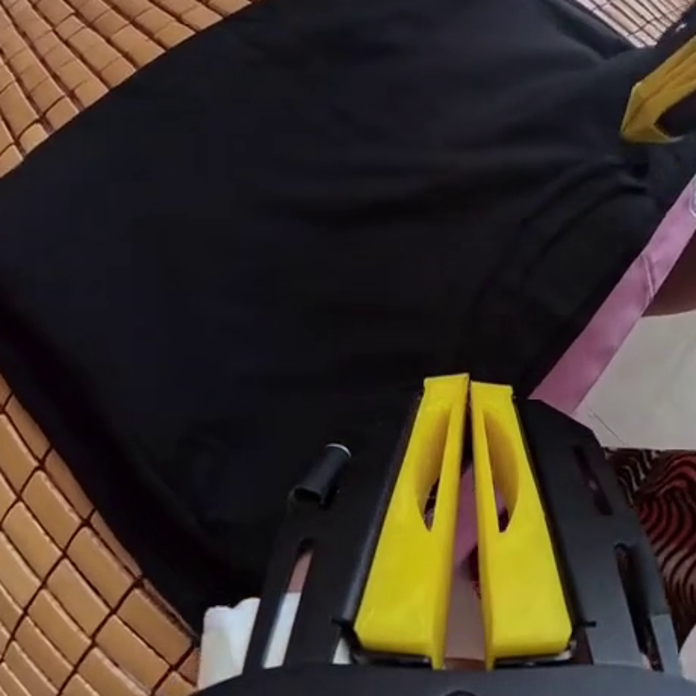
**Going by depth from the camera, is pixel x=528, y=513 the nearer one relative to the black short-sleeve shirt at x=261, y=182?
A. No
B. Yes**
B.

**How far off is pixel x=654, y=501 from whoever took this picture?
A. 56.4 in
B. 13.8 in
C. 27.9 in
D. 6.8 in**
B.

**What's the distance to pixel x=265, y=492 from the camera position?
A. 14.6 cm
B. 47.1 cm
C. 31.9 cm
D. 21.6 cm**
D.

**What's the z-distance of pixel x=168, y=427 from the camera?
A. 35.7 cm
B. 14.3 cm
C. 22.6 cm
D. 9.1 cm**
C.

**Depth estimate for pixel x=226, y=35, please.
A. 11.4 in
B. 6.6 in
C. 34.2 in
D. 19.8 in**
A.

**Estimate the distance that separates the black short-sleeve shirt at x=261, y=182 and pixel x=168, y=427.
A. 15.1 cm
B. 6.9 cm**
A.

